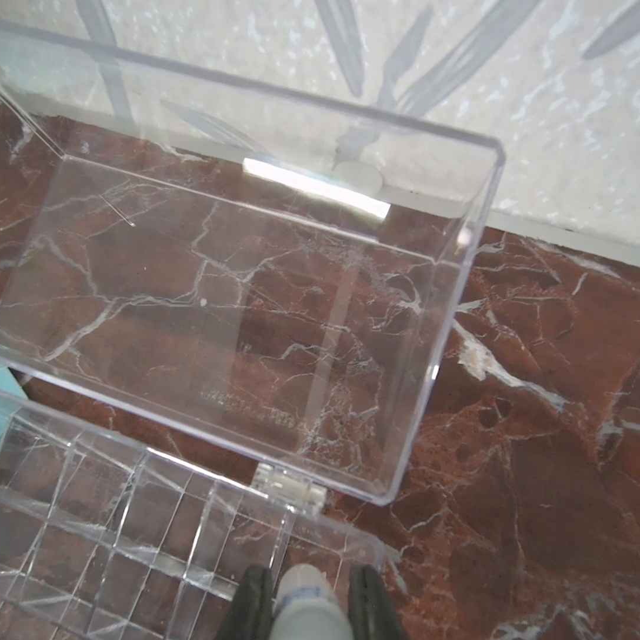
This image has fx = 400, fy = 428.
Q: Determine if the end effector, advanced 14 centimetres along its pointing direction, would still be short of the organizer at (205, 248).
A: Yes.
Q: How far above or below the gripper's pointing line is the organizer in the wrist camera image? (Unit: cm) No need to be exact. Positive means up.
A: +3
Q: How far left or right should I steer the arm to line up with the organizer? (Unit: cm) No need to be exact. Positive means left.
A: +7
